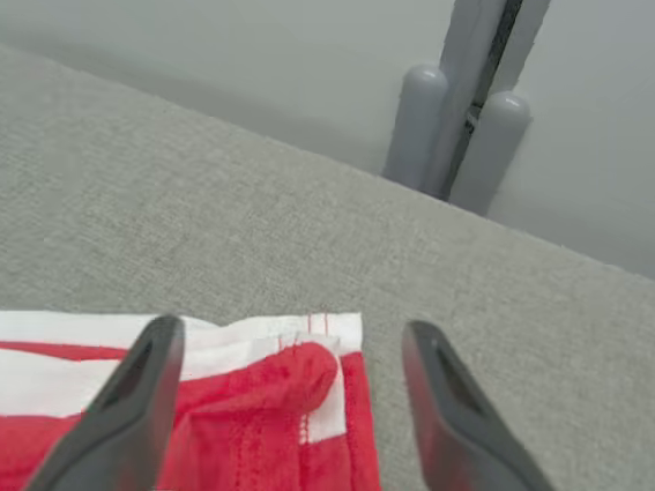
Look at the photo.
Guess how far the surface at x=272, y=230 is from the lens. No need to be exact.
23 centimeters
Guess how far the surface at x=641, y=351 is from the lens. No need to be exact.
20 centimeters
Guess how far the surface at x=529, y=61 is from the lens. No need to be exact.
45 centimeters
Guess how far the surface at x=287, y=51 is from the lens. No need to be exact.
55 centimeters
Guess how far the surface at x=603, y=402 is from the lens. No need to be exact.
19 centimeters
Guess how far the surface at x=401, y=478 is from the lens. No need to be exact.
16 centimeters
